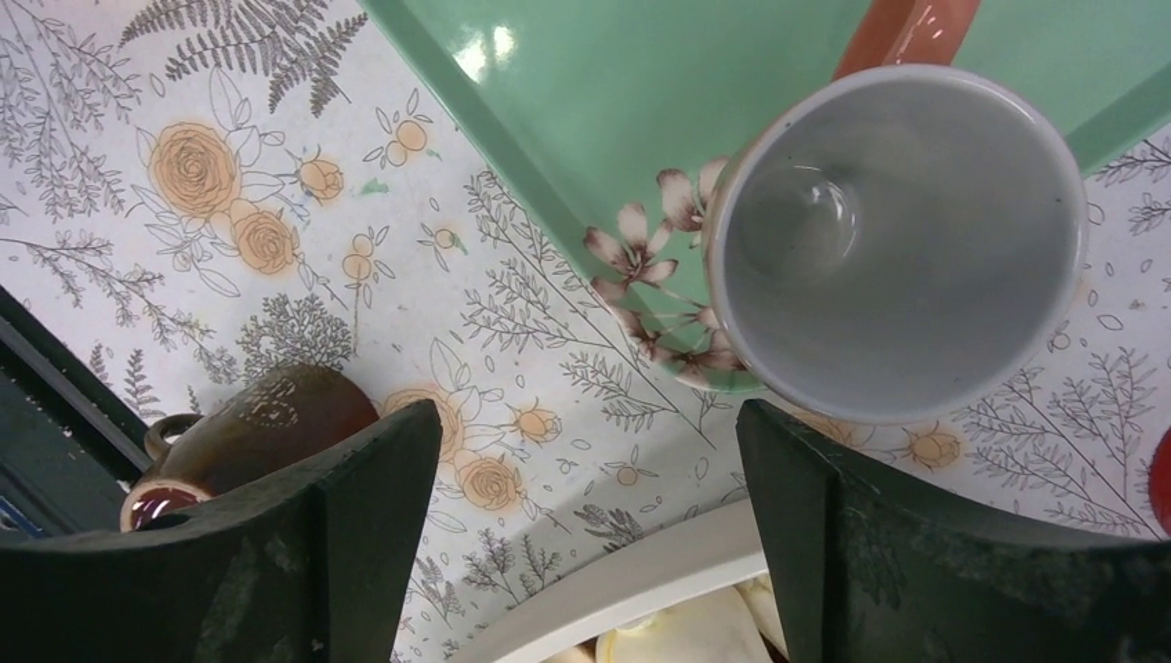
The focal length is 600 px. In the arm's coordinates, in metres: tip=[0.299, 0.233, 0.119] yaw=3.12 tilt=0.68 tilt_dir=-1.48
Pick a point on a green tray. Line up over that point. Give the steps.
Green tray: at (599, 93)
Where the gripper would land: (612, 329)
Offset right in the picture ≈ -0.005 m
Offset up in the picture ≈ 0.094 m
Picture right, in the arm's axes = (cos(yaw), sin(yaw)) = (cos(3.12), sin(3.12)) = (-1.000, 0.022)
Picture up, in the arm's axes = (-sin(yaw), cos(yaw)) = (-0.022, -1.000)
Move = offset right × picture right + offset up × picture up = -0.005 × (-1.000, 0.022) + 0.094 × (-0.022, -1.000) = (0.003, -0.094) m
New position = tip + move = (0.299, 0.233) + (0.003, -0.094) = (0.302, 0.139) m
Distance to move = √(0.003² + (-0.094)²) = 0.094 m
Already lined up (within 0.02 m)? 0.094 ≥ 0.02, so no
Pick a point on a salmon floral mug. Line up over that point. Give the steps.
Salmon floral mug: at (896, 217)
Where the gripper would land: (612, 329)
Offset right in the picture ≈ 0.101 m
Offset up in the picture ≈ 0.046 m
Picture right, in the arm's axes = (cos(yaw), sin(yaw)) = (cos(3.12), sin(3.12)) = (-1.000, 0.022)
Picture up, in the arm's axes = (-sin(yaw), cos(yaw)) = (-0.022, -1.000)
Move = offset right × picture right + offset up × picture up = 0.101 × (-1.000, 0.022) + 0.046 × (-0.022, -1.000) = (-0.102, -0.044) m
New position = tip + move = (0.299, 0.233) + (-0.102, -0.044) = (0.197, 0.189) m
Distance to move = √((-0.102)² + (-0.044)²) = 0.111 m
Already lined up (within 0.02 m)? 0.111 ≥ 0.02, so no
